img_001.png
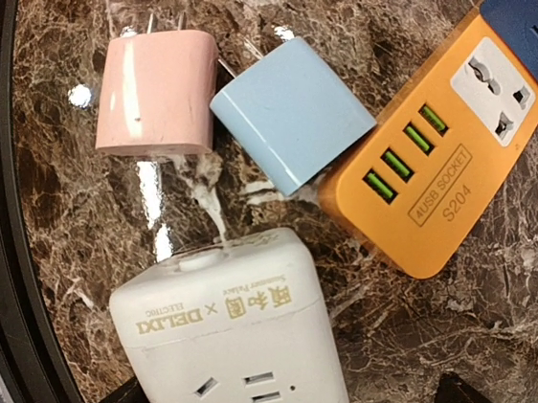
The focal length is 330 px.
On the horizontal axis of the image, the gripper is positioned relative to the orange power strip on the left.
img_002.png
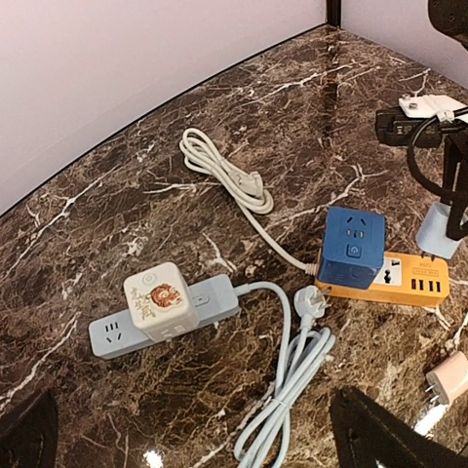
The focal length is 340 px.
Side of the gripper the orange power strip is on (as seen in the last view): right
